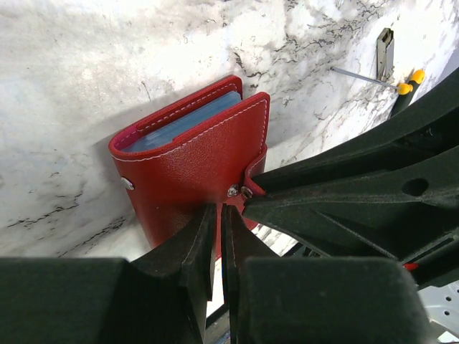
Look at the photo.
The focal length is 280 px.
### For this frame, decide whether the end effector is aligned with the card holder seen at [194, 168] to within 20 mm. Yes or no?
No

